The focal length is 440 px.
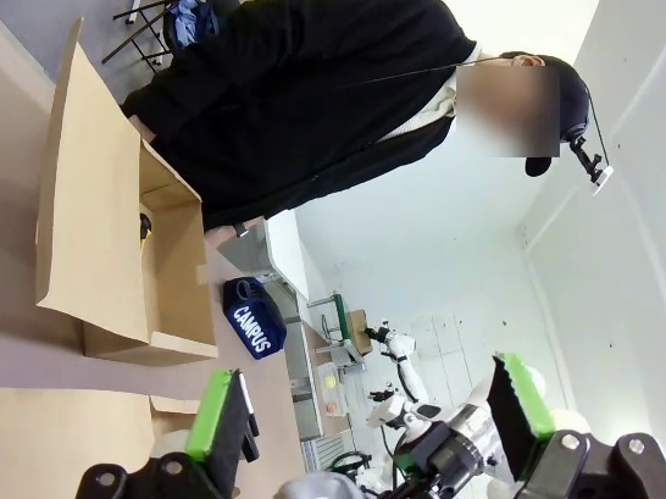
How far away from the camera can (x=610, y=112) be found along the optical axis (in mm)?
2078

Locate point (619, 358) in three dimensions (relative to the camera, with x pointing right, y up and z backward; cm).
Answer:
(176.1, -66.5, -227.5)

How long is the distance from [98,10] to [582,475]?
2.588 m

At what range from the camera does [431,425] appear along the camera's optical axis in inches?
19.84

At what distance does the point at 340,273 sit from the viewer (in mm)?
3817

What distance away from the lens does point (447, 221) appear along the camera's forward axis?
11.715 feet

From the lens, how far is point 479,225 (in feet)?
11.897

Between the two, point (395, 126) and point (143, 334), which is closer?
point (143, 334)

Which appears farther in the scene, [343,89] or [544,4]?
[544,4]

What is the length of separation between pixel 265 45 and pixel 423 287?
10.451 ft

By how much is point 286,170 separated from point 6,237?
504 mm

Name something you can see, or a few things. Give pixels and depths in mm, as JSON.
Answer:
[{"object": "table", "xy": [0, 201], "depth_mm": 324}, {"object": "open cardboard box", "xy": [90, 227], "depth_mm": 314}]

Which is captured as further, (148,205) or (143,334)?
(148,205)

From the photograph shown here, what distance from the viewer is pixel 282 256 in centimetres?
162.8

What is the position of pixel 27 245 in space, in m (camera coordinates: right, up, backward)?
(-0.293, 0.005, -0.354)

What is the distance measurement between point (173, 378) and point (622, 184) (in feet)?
7.994

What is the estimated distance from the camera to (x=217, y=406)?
0.120 meters

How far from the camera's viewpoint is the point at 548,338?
124.64 inches
